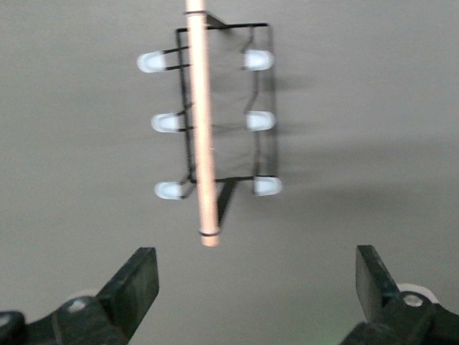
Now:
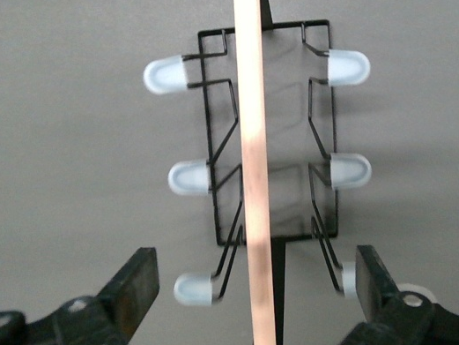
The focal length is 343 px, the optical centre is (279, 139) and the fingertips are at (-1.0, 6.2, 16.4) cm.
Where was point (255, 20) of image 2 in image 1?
[201, 42]
